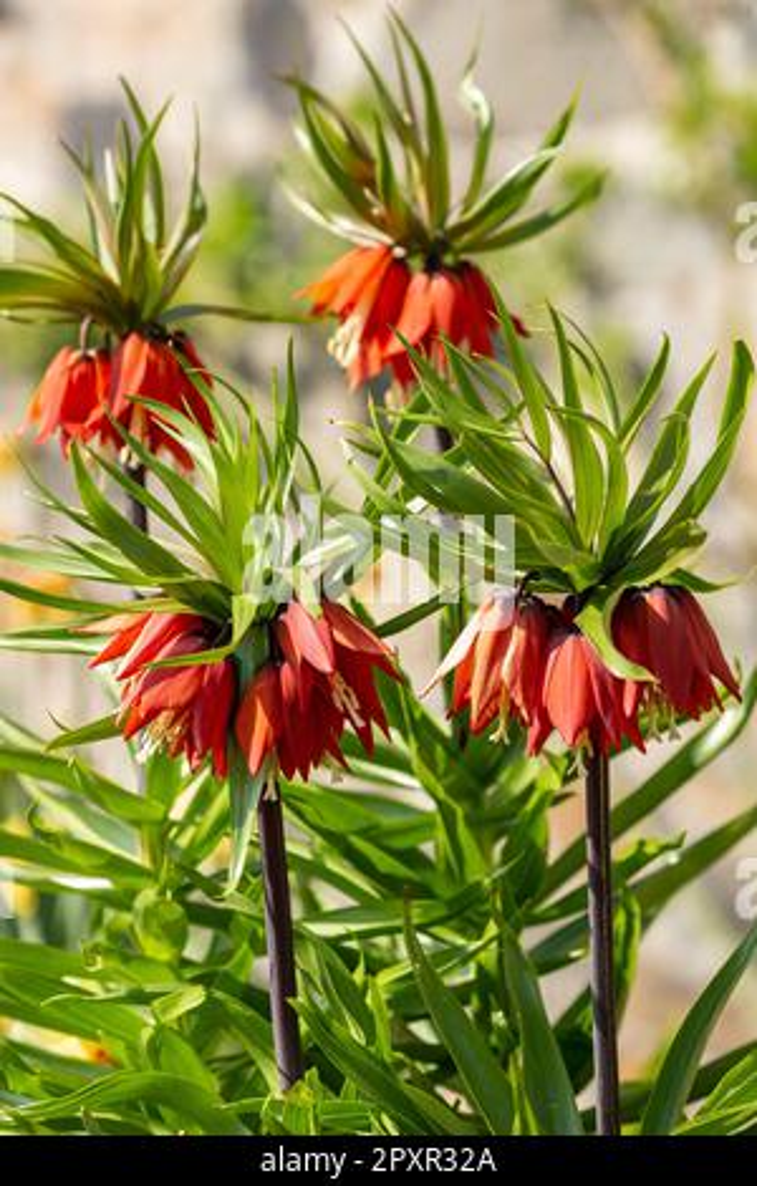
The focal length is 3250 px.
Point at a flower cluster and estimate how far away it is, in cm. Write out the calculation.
Pixel: (266, 705)
Opposite edges: (92, 664), (394, 677)
Size in pixels = √((394 - 92)² + (677 - 664)²) = 302 px
True size ≈ 15.9 cm
Depth = focal length × true size / size in pixels = 3250 × 15.9 / 302 = 171.1 cm
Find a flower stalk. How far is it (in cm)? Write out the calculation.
Pixel: (601, 942)
Opposite edges: (596, 750), (606, 1134)
Size in pixels = √((606 - 596)² + (1134 - 750)²) = 384 px
True size ≈ 20.7 cm
Depth = focal length × true size / size in pixels = 3250 × 20.7 / 384 = 175.2 cm
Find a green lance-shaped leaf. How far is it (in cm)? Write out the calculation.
Pixel: (579, 445)
Opposite edges: (553, 311), (591, 541)
Size in pixels = √((591 - 553)² + (541 - 311)²) = 233 px
True size ≈ 12.3 cm
Depth = focal length × true size / size in pixels = 3250 × 12.3 / 233 = 171.6 cm
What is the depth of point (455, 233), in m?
2.150
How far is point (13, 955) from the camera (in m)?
2.024
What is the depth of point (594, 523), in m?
1.722
